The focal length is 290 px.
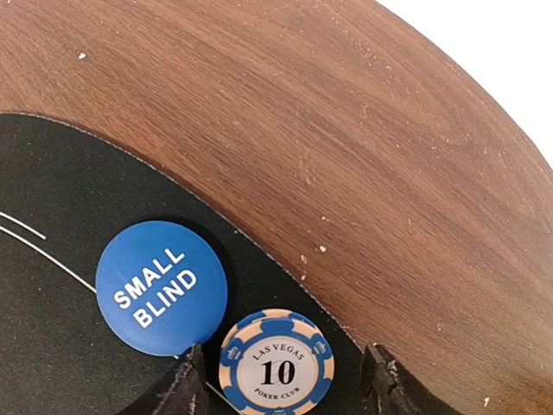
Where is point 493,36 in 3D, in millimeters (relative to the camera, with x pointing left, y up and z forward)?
(-130, 103, 125)

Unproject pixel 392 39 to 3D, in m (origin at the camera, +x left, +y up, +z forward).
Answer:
(-0.062, 0.092, 0.137)

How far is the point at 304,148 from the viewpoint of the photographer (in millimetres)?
116

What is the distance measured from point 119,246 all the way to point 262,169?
0.061 metres

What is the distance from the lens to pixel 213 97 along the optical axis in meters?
0.114

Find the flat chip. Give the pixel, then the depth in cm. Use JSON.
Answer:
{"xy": [276, 360], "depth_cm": 8.9}

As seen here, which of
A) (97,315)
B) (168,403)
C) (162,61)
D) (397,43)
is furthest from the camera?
(397,43)

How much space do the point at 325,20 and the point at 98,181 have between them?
5.22 inches

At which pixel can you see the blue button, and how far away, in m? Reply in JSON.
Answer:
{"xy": [162, 287], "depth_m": 0.093}

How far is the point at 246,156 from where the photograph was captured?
4.40 inches

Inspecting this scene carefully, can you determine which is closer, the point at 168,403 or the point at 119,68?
the point at 168,403

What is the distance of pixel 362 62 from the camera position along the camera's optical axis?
0.130m

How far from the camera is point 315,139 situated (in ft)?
0.386

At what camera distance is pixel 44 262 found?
0.291 ft

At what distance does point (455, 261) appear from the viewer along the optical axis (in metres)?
0.120

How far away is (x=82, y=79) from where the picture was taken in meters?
0.105

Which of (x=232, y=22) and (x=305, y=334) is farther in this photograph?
(x=232, y=22)

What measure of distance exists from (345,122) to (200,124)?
2.39 inches
